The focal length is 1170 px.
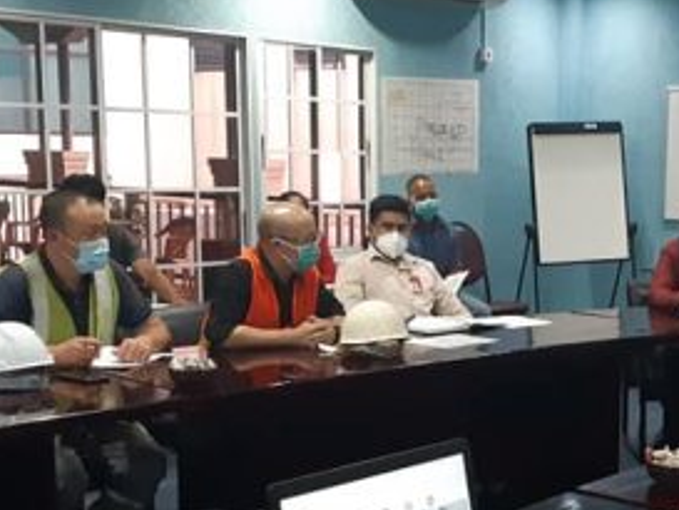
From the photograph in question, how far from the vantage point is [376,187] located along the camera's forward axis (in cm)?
664

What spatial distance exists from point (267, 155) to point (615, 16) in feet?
8.55

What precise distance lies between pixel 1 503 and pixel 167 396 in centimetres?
50

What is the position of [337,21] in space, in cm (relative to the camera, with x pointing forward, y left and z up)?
(643, -1, 122)

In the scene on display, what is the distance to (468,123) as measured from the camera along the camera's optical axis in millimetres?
7061

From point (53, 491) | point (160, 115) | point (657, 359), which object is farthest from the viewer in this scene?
point (160, 115)

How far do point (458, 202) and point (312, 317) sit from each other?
3.12m

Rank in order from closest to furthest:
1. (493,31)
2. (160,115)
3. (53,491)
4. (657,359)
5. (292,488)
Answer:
(292,488) < (53,491) < (657,359) < (160,115) < (493,31)

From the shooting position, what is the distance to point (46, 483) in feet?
9.72

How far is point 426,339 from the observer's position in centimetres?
396

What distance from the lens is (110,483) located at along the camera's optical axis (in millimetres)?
3974

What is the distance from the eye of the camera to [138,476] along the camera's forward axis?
3.85m

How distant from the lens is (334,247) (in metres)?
6.52

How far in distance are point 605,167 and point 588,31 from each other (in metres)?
0.95

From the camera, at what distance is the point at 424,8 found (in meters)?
6.82

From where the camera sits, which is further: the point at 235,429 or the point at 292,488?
the point at 235,429

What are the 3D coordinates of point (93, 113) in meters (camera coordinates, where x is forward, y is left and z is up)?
(5.62, 1.08, 0.62)

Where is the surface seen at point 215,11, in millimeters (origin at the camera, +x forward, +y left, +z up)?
(5915, 568, 1145)

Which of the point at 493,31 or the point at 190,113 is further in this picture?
the point at 493,31

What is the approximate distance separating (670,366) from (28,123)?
296 centimetres

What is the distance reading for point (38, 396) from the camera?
302 cm

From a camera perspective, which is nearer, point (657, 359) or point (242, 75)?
point (657, 359)

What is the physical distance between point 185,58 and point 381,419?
2.79m
